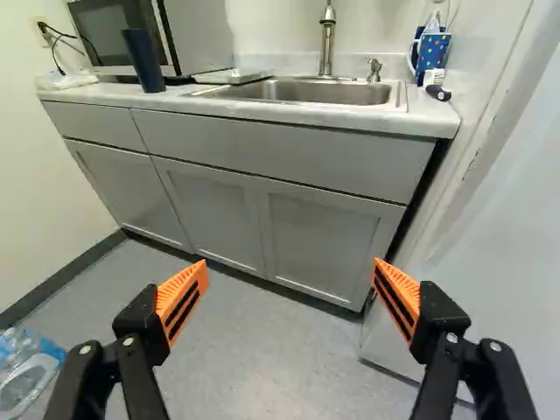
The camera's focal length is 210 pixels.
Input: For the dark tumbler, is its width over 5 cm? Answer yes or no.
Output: Yes
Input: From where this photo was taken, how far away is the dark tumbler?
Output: About 58.4 cm
